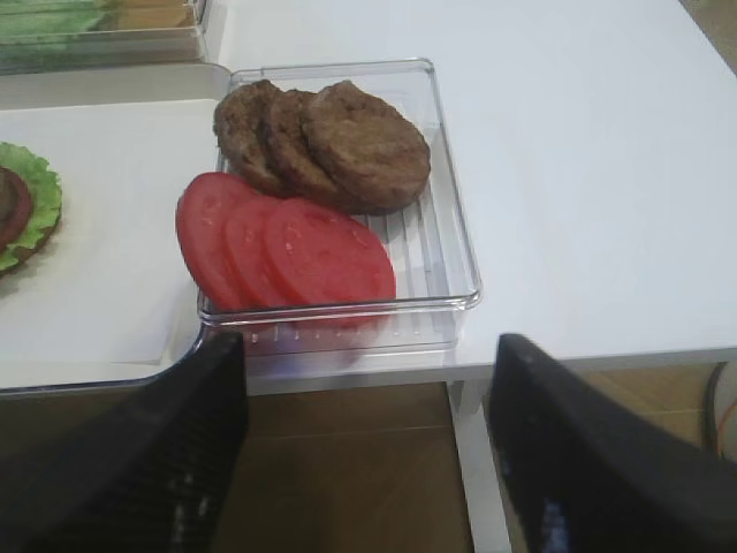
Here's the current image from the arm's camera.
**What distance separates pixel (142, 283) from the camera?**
Approximately 32.5 cm

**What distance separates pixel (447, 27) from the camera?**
Approximately 48.6 cm

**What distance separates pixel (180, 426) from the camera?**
Approximately 8.5 cm

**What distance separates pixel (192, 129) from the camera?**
Approximately 40.7 cm

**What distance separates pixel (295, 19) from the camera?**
Approximately 49.6 cm

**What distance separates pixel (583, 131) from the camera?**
Approximately 40.3 cm

